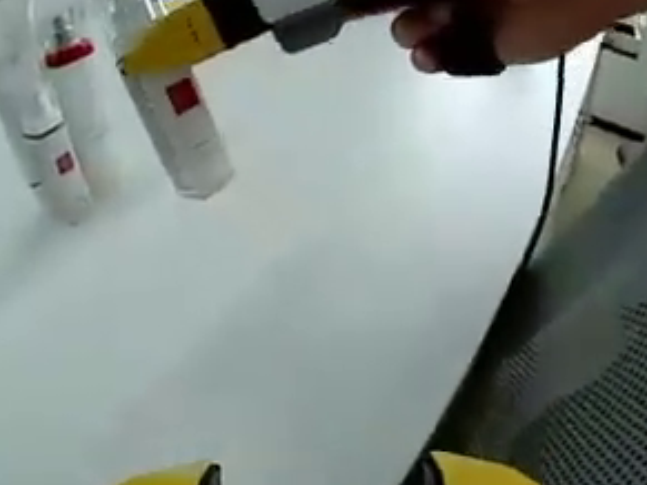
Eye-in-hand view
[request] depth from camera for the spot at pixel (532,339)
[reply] 0.226 m
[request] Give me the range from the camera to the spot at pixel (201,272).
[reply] 0.285 m
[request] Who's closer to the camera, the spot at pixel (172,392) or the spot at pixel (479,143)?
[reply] The spot at pixel (172,392)
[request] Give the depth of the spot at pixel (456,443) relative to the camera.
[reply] 0.212 m
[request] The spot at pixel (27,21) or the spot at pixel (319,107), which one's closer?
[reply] The spot at pixel (27,21)
